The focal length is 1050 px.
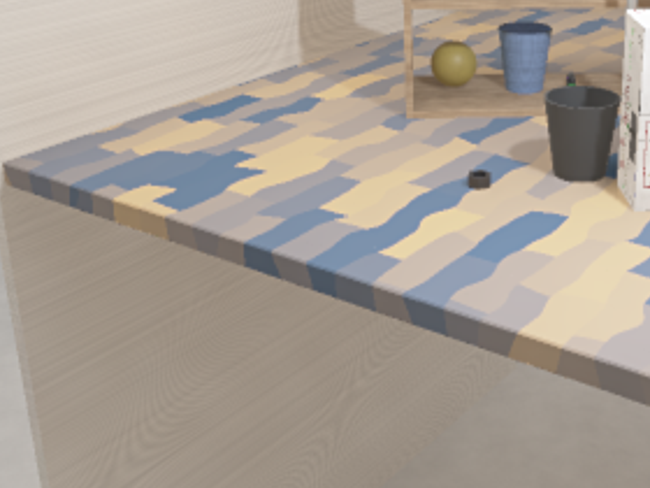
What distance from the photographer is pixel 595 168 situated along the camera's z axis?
1.161 metres

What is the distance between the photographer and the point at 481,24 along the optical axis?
1860 mm

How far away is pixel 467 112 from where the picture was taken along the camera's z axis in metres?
1.392

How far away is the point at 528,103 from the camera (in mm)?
1407

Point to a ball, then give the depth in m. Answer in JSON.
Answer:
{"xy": [453, 63], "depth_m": 1.446}

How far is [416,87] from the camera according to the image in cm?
149.5

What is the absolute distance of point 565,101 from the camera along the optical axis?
3.928 ft

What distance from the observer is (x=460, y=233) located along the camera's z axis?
106.9 cm

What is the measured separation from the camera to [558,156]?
1.169 m
